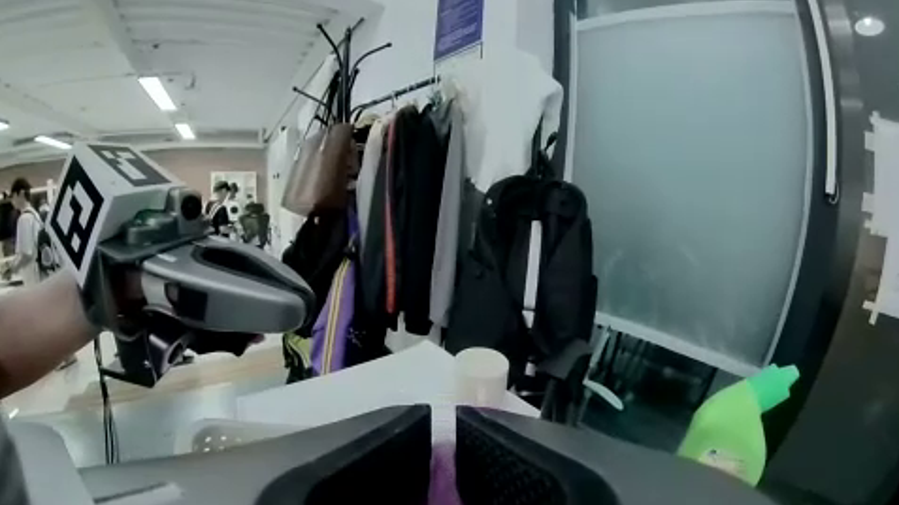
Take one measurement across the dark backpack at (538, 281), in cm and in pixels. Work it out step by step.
Actual size ≈ 30.7 cm
Opposite edges: (459, 267), (594, 292)
Size in the image = sqrt((594 - 459)^2 + (292 - 267)^2) = 137 px
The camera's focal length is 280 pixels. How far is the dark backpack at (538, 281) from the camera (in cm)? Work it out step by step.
Depth = focal length * actual size / size in the image = 280 * 30.7 / 137 = 62.7 cm
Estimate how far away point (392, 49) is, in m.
1.401
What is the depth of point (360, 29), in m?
1.738
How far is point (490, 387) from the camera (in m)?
0.385
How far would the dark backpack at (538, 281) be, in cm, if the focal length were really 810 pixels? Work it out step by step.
Depth = focal length * actual size / size in the image = 810 * 30.7 / 137 = 181.5 cm
